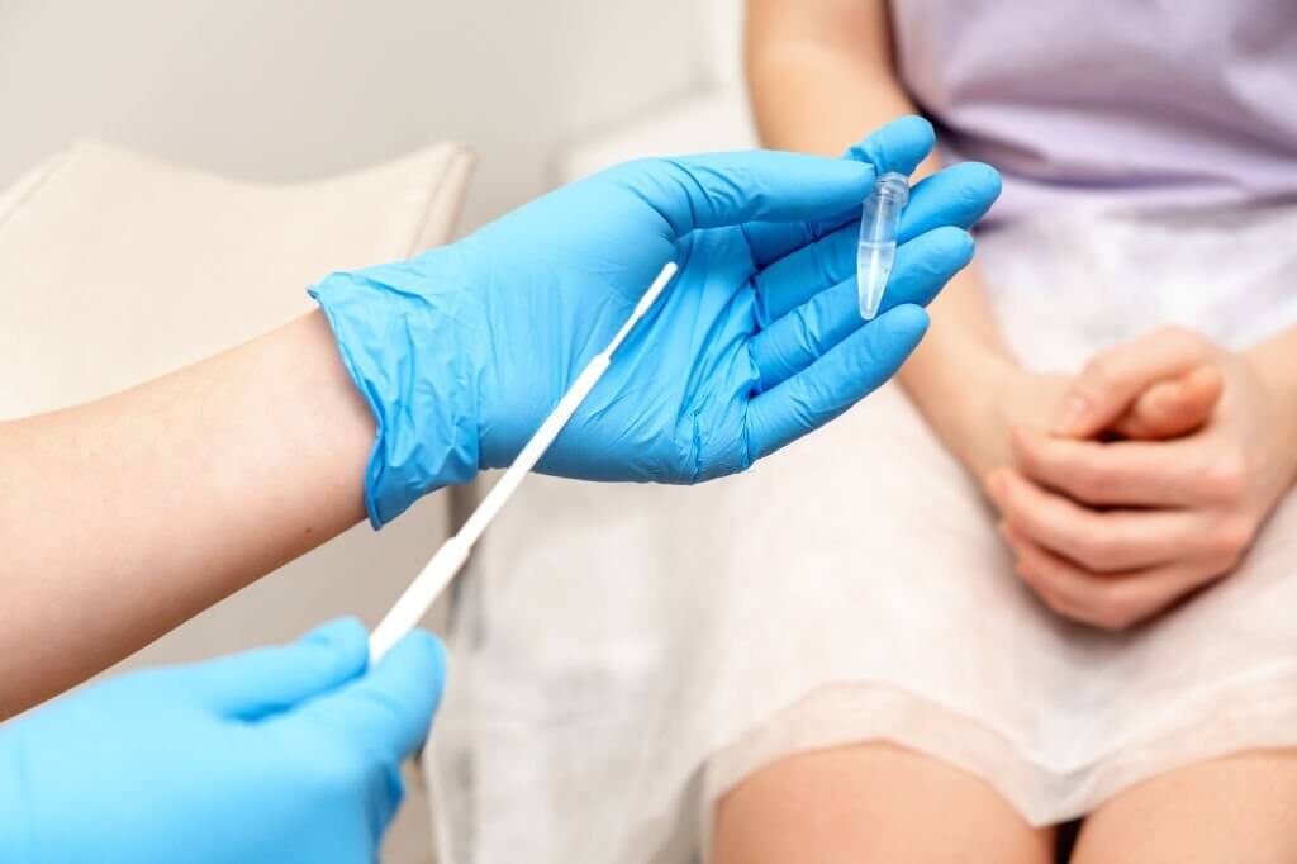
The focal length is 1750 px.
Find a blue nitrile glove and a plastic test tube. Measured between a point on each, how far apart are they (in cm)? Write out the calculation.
Blue nitrile glove: at (697, 340), depth ≈ 49.4 cm
Plastic test tube: at (878, 238), depth ≈ 46.7 cm
Difference across the image ≈ 5.4 cm
Depth difference = 49.4 - 46.7 = 2.7 cm
Total distance = √(difference across the image² + depth difference²) = √(5.4² + 2.7²) = 6.0 cm
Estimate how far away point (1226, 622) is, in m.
0.486
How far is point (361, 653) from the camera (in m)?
0.386
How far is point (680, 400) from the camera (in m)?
0.484
